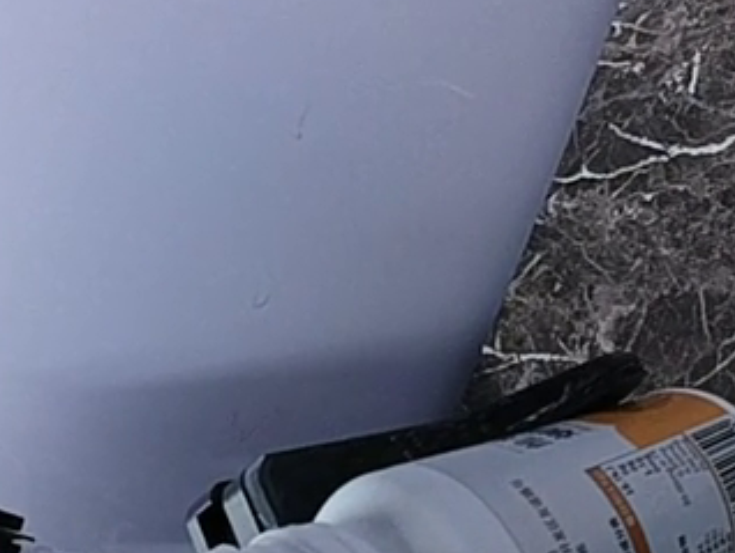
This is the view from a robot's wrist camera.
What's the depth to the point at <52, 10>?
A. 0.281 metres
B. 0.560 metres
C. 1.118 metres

B.

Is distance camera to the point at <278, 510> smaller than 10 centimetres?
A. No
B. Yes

A.

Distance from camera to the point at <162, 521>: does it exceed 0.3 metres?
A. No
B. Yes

B.

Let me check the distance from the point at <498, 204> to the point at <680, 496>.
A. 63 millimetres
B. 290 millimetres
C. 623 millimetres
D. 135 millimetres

C.

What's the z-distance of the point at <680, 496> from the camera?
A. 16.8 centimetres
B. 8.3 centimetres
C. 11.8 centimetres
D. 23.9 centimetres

C.

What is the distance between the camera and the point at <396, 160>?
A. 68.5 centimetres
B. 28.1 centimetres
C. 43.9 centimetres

A.

